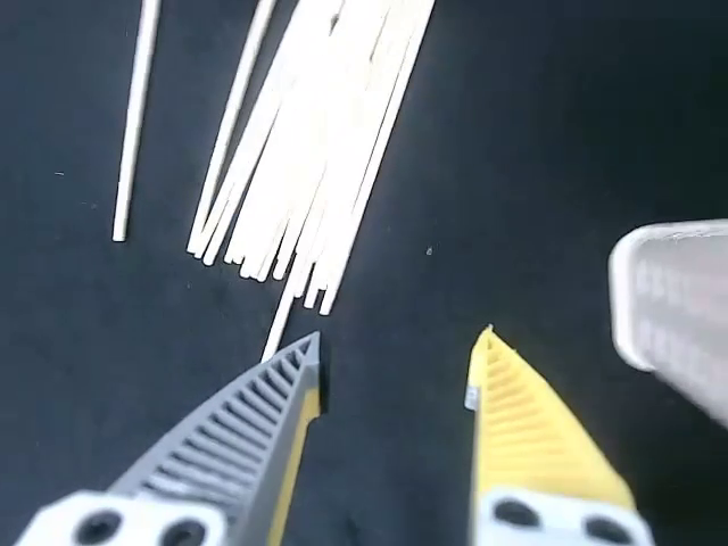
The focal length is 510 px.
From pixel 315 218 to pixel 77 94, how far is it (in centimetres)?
20.3

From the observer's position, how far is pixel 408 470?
0.971ft

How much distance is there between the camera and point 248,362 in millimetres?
329

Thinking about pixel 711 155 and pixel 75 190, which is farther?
pixel 75 190

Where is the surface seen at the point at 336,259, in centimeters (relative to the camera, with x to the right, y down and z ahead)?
(-1.7, -0.8, 31.4)

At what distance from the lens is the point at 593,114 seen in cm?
28.2

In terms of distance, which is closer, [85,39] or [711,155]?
[711,155]

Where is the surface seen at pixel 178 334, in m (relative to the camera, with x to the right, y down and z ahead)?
(-0.123, 0.041, 0.341)

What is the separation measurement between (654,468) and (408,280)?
0.162 meters

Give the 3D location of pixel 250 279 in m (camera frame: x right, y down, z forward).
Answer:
(-0.073, 0.004, 0.331)

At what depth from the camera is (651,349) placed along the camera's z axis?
0.269 meters

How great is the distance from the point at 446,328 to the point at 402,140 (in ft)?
0.378

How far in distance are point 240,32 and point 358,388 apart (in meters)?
0.242

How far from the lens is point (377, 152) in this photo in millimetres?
312

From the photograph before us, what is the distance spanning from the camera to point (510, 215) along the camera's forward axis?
29.3 centimetres

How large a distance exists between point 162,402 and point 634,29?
1.163 ft

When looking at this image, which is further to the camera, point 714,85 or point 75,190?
point 75,190

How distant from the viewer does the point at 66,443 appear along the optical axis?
344 mm

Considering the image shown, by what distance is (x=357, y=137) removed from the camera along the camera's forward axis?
0.316 metres

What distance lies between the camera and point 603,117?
11.05 inches

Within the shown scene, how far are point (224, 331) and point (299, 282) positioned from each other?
0.061 m
